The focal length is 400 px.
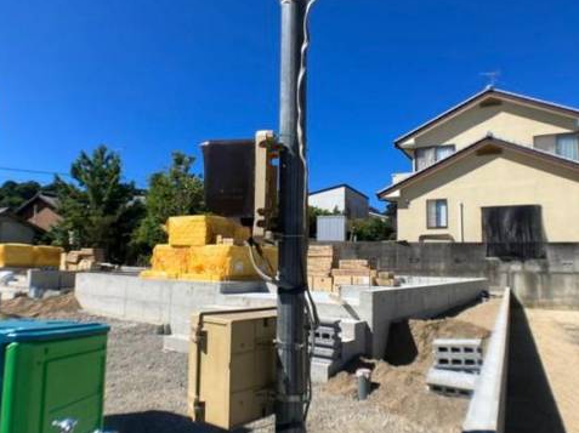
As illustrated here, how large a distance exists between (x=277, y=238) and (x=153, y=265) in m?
9.79

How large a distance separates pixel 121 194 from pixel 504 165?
2008cm

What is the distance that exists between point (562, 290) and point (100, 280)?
1466cm

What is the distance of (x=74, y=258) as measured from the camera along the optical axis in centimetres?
1587

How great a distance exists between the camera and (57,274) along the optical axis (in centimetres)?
1335

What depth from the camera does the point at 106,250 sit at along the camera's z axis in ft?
74.1

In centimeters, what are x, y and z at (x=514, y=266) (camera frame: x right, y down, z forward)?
(800, 178, 1439)

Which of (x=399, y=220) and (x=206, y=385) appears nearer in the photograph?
(x=206, y=385)

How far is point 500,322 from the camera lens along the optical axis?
641 centimetres

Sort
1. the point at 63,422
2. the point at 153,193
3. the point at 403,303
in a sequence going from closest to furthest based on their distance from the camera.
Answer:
the point at 63,422 → the point at 403,303 → the point at 153,193

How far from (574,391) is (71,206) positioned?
23.5 metres

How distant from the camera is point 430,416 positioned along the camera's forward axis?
413cm

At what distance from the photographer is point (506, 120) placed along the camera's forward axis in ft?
65.6

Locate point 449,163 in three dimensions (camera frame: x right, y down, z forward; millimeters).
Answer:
(7266, -2414, 18389)

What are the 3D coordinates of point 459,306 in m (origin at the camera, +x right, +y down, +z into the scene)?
(4.41, 2.34, 10.43)

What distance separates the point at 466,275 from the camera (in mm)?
14733

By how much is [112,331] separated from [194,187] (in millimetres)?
15309

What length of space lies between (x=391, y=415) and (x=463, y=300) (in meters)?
7.77

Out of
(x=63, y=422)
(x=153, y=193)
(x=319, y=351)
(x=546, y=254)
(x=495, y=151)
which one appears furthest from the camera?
(x=153, y=193)

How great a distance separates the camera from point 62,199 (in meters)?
23.0

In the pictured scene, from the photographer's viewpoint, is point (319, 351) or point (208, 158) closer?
point (208, 158)

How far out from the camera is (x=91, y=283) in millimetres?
10549

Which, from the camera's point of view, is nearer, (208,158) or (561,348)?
(208,158)
